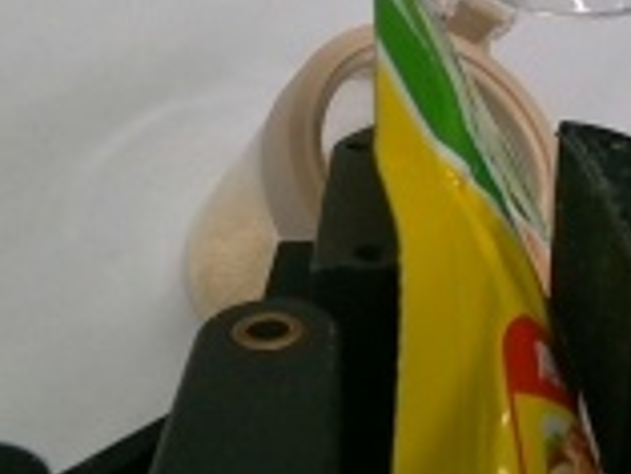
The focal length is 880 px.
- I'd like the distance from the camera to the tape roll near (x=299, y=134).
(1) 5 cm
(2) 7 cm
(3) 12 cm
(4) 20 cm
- 4
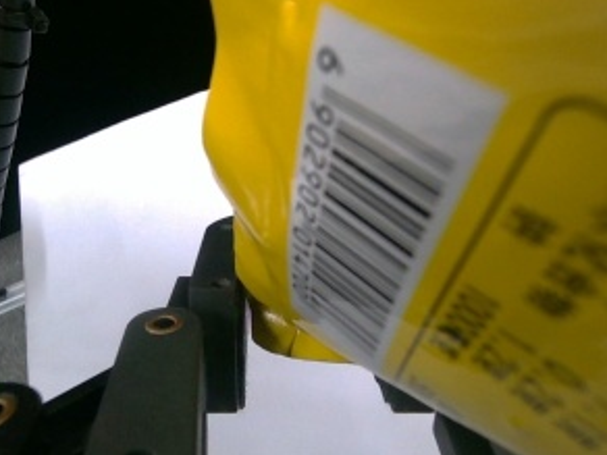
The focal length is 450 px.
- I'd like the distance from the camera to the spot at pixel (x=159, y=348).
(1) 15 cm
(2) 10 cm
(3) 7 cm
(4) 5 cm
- 3
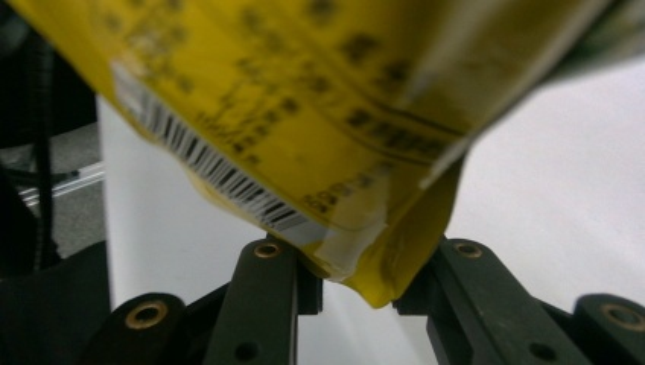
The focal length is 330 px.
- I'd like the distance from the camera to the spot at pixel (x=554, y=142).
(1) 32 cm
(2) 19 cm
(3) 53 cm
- 2
